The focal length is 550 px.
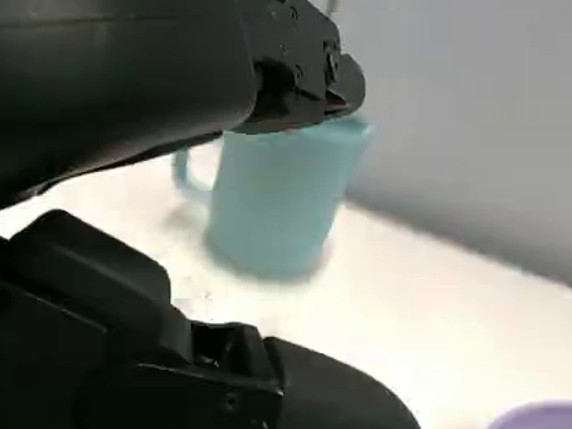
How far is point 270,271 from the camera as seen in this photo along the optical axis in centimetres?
31.9

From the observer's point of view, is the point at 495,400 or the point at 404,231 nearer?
the point at 495,400

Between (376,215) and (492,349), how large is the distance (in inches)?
6.36

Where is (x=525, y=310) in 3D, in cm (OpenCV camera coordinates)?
(16.3, 6.5, 36.9)

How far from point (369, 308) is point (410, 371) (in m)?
0.052

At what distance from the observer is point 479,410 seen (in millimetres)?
262

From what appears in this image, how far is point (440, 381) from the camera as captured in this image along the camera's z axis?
0.275 metres

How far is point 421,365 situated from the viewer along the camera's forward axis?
28.3 cm

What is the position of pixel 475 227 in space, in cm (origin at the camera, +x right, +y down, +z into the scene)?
(15.7, 1.1, 45.7)

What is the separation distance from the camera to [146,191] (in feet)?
1.234

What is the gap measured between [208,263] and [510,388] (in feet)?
0.589

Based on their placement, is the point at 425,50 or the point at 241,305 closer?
the point at 241,305

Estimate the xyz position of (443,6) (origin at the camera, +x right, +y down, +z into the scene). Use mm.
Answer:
(112, -149, 404)

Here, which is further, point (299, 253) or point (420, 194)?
point (420, 194)

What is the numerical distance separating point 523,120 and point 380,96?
10.8 cm

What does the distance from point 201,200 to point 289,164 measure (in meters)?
0.118

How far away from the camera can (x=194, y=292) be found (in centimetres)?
28.6

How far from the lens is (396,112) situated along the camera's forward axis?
1.432 ft

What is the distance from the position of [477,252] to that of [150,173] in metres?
0.274

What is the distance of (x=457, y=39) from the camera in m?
0.410

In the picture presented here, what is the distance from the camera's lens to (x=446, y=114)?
0.431 m
